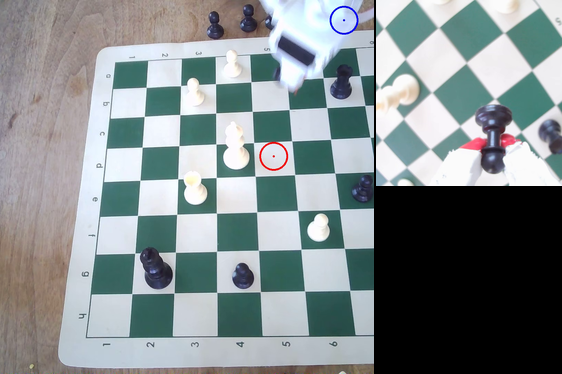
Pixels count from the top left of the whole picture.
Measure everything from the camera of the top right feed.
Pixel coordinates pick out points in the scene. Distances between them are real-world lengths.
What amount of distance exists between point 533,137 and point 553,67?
64 mm

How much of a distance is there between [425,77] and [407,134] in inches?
2.24

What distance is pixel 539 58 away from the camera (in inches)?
6.35

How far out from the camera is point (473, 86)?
17.2 cm

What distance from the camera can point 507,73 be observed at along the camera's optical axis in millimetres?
167

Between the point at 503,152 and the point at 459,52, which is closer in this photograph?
the point at 503,152

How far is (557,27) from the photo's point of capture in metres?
0.15

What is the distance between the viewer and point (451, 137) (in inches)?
7.23

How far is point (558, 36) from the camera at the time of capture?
0.15 meters

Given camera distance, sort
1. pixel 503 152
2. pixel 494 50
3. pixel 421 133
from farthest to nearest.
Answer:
pixel 421 133 → pixel 494 50 → pixel 503 152

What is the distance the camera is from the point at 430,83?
0.573ft

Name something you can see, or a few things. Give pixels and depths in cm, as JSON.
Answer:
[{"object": "black pawn", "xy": [492, 125], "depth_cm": 10.1}, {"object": "board", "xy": [467, 32], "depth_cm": 16.3}, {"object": "black rook", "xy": [553, 136], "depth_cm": 14.8}]

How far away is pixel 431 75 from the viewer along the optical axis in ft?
0.57

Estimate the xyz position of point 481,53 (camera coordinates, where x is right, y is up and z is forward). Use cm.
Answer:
(1.0, 3.1, 16.5)

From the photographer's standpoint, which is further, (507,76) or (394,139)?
(394,139)

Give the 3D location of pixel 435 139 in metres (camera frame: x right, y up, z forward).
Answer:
(-0.030, -0.041, 0.186)

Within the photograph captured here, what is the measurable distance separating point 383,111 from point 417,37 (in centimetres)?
7.1
